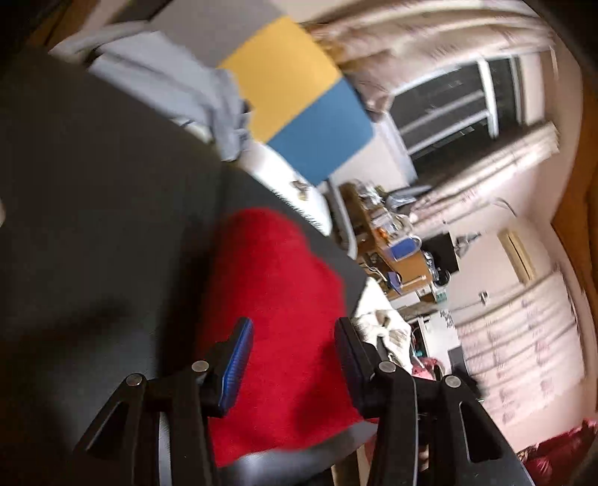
### Estimate how far point [281, 121] lies from point [187, 378] in the physical scene. Answer in inches.
approximately 38.4 inches

### In three-dimensional space, how far apart are point [259, 150] and point [112, 197]? Answer in inches.
approximately 26.7 inches

### distance from camera to point [300, 92]? Answer in inches.
approximately 29.3 inches

### From this vantage point, how far off is point [467, 120]? Answer in inches.
approximately 43.7 inches

### How far is point [187, 378] from where the picture was taken? Answer in inches.
approximately 2.6 inches

### In this picture, how far from the camera is point [159, 160]? Answer in inches.
approximately 10.8 inches

### Taking depth into account, what's the distance between point [467, 120] and point [300, 92]? Answer in inches.
approximately 54.1 inches

### Tell me if point [259, 150] is beyond 69 inches from the camera. (yes/no)
no

